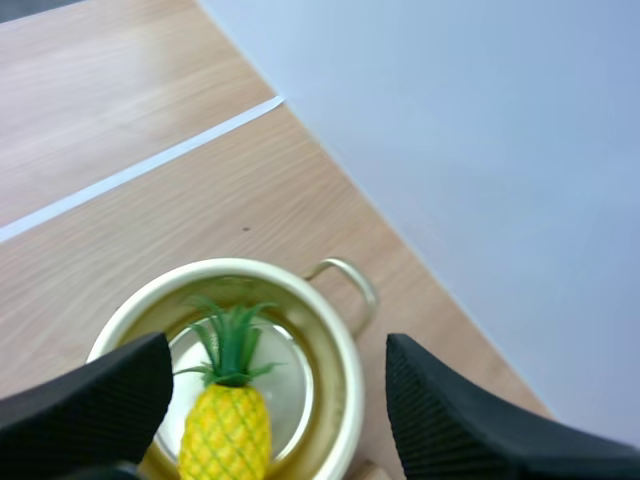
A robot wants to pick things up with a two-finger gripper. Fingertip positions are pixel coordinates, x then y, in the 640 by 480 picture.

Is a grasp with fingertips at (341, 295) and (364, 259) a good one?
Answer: Yes

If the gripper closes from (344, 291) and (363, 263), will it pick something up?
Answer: Yes

